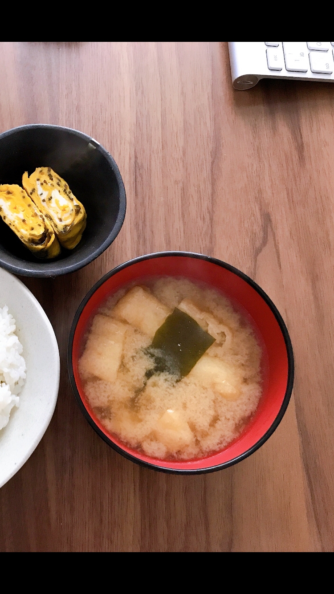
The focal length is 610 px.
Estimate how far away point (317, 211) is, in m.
0.375
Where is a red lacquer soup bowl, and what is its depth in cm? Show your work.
Position in the image: (241, 302)
Endpoints: (116, 268), (276, 426)
Apparent size = √((276 − 116)² + (426 − 268)²) = 225 px
True size ≈ 12.0 cm
Distance from the camera = focal length × true size ÷ apparent size = 610 × 12.0 ÷ 225 = 32.5 cm
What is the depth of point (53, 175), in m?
0.325
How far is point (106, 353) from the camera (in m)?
0.329
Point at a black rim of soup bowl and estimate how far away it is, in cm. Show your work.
Position in the image: (279, 323)
Endpoints: (74, 317), (284, 408)
Apparent size = √((284 − 74)² + (408 − 317)²) = 229 px
True size ≈ 11.5 cm
Distance from the camera = focal length × true size ÷ apparent size = 610 × 11.5 ÷ 229 = 30.6 cm
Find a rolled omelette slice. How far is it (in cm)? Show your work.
Position in the image: (56, 204)
Endpoints: (35, 170), (79, 240)
Apparent size = √((79 − 35)² + (240 − 170)²) = 83 px
True size ≈ 4.4 cm
Distance from the camera = focal length × true size ÷ apparent size = 610 × 4.4 ÷ 83 = 32.3 cm
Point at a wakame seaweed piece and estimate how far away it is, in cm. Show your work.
Position in the image: (179, 343)
Endpoints: (151, 374), (193, 319)
Apparent size = √((193 − 151)² + (374 − 319)²) = 69 px
True size ≈ 3.8 cm
Distance from the camera = focal length × true size ÷ apparent size = 610 × 3.8 ÷ 69 = 33.6 cm
